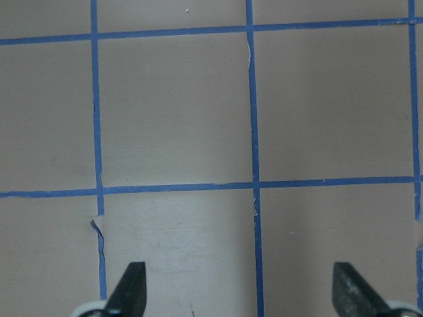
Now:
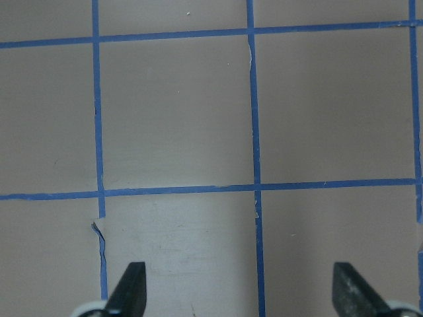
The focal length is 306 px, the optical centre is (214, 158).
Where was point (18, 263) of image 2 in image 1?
[16, 261]
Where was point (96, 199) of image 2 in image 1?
[95, 196]
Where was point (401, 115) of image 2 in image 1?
[400, 113]
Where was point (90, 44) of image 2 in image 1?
[89, 41]
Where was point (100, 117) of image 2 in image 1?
[98, 114]
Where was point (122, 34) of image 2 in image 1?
[121, 31]
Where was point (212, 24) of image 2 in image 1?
[211, 21]
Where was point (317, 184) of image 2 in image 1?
[316, 182]
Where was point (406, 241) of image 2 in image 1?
[404, 239]
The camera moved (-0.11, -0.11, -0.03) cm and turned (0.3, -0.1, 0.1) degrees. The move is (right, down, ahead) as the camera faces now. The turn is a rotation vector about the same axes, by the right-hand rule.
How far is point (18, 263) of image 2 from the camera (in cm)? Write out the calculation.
Match in image 1: (16, 261)
Lens distortion: small
Without the rotation = (16, 261) rotated by (-0.3, 0.1, -0.1) degrees = (17, 263)
Parallax in x = 17 - 18 = -1 px, too small to triangulate
Depth ≈ 47.9 cm
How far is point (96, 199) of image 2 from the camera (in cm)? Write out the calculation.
Match in image 1: (95, 196)
Lens distortion: small
Without the rotation = (95, 196) rotated by (-0.3, 0.1, -0.1) degrees = (96, 198)
Parallax in y = 198 - 199 = -1 px, too small to triangulate
Depth ≈ 47.6 cm
